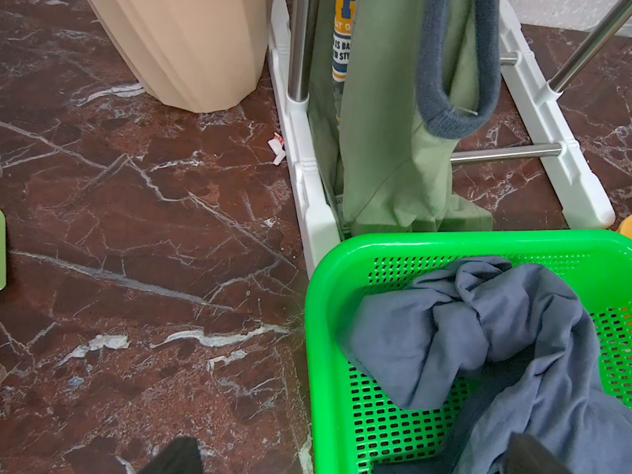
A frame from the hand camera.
The distance from the camera to the spot at pixel [9, 40] minus the distance to the spot at pixel [592, 458] comes out to twenty-four centimetres.
Comparing the spot at pixel [588, 361] and the spot at pixel [625, 253], the smaller distance from the camera belongs to the spot at pixel [588, 361].
The distance from the camera to the spot at pixel [605, 325] comes out to thirty-seven centimetres.
The distance from the camera to the spot at pixel [262, 203] comes out to forty-one centimetres.
Judging by eye, the spot at pixel [125, 398] is thirty-two centimetres from the camera.
The straight-line distance between the spot at pixel [125, 398] and the spot at pixel [9, 40] is forty-one centimetres.
